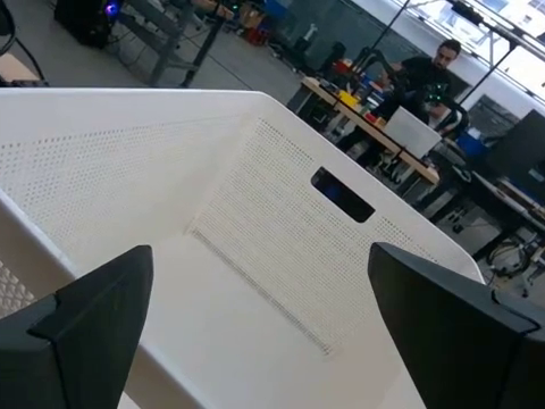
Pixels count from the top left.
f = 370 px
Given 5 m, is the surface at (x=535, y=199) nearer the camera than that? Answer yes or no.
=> Yes
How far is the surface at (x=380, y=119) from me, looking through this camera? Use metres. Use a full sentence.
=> Relative to the camera, the surface at (x=380, y=119) sits at a depth of 3.031 m.
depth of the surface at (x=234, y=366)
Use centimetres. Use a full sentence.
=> The surface at (x=234, y=366) appears at a camera distance of 37.5 cm.
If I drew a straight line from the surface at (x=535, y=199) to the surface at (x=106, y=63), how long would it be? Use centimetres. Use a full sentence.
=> Between the surface at (x=535, y=199) and the surface at (x=106, y=63), the distance is 351.1 cm.
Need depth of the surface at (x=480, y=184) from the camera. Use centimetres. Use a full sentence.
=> The surface at (x=480, y=184) is at a depth of 307.2 cm.
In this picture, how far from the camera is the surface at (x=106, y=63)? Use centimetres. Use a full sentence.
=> The camera is separated from the surface at (x=106, y=63) by 297.6 cm.
